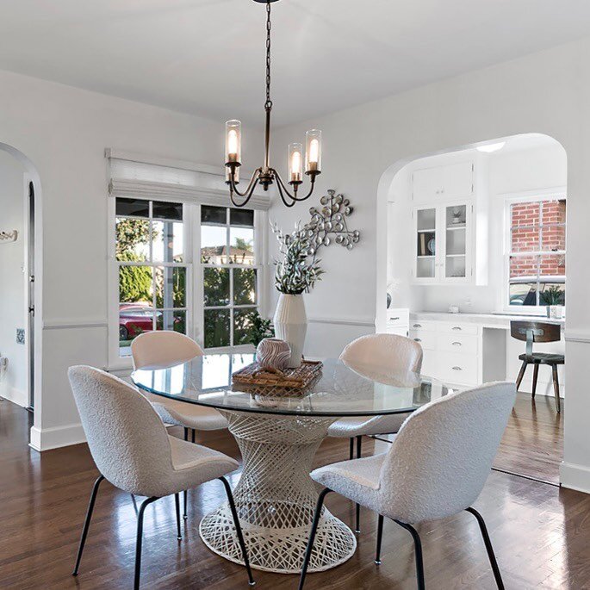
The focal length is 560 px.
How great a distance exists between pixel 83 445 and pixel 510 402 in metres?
3.27

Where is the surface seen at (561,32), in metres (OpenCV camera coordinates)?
(1.49, -1.47, 3.10)

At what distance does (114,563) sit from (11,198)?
14.1ft

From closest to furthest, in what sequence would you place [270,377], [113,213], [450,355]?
[270,377] → [113,213] → [450,355]

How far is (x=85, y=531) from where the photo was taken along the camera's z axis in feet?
7.27

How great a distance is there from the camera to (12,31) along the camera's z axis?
309 cm

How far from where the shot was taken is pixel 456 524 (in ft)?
9.10

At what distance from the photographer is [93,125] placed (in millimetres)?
4160

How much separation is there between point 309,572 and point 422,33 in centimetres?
279

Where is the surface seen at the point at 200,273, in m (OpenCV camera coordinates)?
(-0.83, -0.19, 4.84)

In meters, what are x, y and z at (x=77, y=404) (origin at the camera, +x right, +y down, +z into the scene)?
(-0.81, 0.41, 2.06)

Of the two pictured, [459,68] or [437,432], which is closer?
[437,432]

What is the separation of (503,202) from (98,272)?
450cm

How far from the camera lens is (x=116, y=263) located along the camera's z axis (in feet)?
14.3

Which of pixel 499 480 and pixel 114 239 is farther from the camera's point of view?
pixel 114 239

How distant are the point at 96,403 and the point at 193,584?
0.86 meters

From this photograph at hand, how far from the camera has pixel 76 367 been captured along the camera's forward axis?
2012 millimetres

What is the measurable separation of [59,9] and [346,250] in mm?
2634

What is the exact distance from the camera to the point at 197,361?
3.07 m

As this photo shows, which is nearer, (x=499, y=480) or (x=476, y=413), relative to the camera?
(x=476, y=413)

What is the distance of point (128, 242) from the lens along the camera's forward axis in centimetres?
445

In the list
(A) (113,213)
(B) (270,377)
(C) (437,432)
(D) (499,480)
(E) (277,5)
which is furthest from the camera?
(A) (113,213)

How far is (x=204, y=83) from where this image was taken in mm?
3904
